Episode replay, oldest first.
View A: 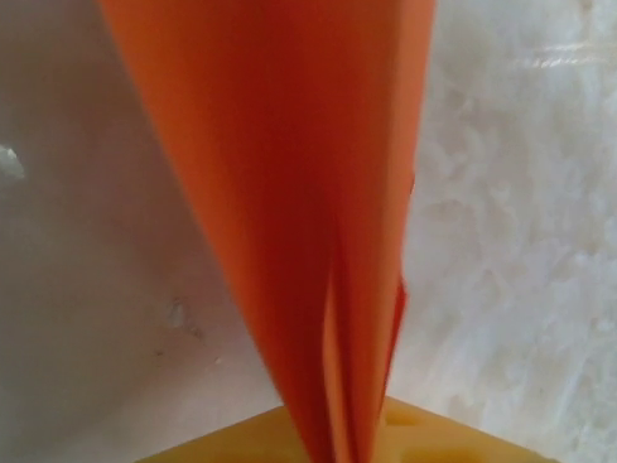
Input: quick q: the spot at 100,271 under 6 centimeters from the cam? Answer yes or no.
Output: No
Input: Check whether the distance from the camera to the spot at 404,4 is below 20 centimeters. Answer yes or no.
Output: Yes
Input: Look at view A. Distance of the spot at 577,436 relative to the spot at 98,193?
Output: Approximately 32.9 centimeters
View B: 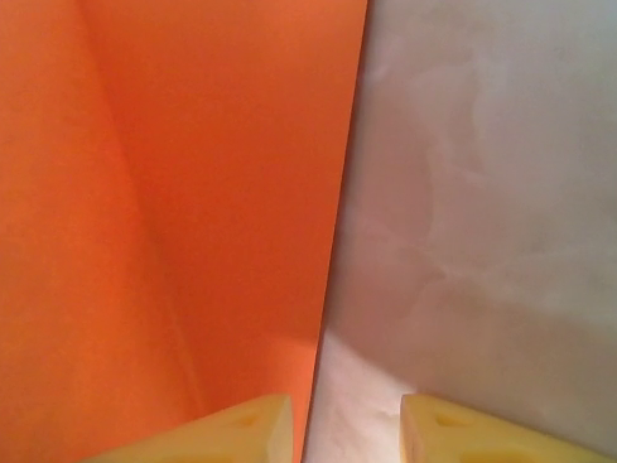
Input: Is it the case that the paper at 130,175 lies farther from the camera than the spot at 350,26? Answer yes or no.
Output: Yes
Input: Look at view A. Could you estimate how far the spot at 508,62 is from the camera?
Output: Approximately 16.5 centimeters
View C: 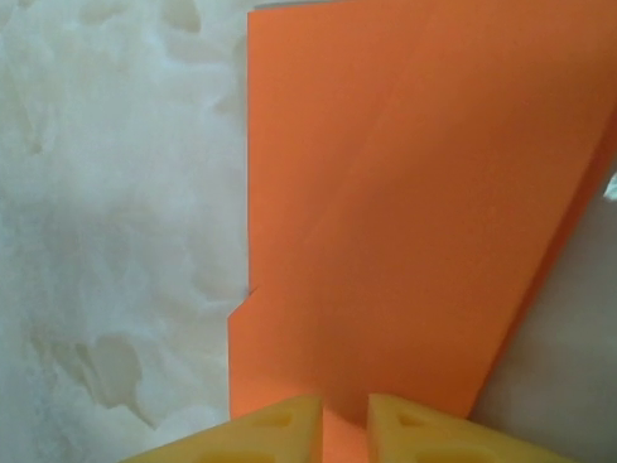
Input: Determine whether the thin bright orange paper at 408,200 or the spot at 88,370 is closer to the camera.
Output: The thin bright orange paper at 408,200
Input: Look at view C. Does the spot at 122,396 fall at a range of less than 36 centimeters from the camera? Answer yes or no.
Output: Yes
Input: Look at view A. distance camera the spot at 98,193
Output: Approximately 9.2 centimeters
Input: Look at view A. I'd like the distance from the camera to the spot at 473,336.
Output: Approximately 19.1 centimeters
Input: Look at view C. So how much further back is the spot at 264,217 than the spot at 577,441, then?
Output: Approximately 3.3 centimeters
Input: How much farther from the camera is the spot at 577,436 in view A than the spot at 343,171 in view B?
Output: 21.0 centimeters
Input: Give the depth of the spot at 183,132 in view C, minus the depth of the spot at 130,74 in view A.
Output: 2.6 centimeters
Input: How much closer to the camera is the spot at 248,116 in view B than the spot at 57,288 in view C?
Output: 7.1 centimeters
